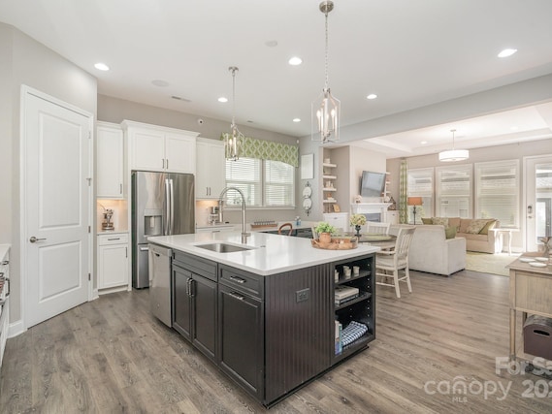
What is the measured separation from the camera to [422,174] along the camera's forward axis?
9.08 meters

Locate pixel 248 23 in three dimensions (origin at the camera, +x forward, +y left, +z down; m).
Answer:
(2.65, 0.25, -1.72)

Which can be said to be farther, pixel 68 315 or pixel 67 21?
pixel 68 315

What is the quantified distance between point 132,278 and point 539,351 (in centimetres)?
477

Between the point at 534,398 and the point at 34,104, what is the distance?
499 centimetres

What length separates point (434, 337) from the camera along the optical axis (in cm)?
261

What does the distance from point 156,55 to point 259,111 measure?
2.25m

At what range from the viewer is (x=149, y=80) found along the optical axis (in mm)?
3926

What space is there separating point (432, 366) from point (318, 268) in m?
1.24

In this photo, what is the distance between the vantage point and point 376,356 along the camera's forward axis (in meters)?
2.32

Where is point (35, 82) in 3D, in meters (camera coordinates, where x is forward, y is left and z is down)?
(3.06, 2.53, -1.31)

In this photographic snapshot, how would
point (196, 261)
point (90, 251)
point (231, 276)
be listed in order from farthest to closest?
point (90, 251) > point (196, 261) > point (231, 276)

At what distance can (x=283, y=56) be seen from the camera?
323 cm

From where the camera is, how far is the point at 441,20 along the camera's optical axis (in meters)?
2.53

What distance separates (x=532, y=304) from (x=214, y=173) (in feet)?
15.5

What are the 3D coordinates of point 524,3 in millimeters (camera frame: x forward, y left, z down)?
(2280, -2081, -1703)

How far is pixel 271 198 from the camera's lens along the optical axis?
6609 mm

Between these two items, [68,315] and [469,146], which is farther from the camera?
[469,146]

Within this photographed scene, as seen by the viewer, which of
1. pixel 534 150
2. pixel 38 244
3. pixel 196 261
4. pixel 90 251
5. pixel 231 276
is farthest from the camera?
pixel 534 150

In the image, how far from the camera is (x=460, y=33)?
2.70 meters

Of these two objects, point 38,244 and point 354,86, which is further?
point 354,86

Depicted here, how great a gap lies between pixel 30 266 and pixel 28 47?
2262mm

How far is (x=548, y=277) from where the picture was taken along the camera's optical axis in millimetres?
1881
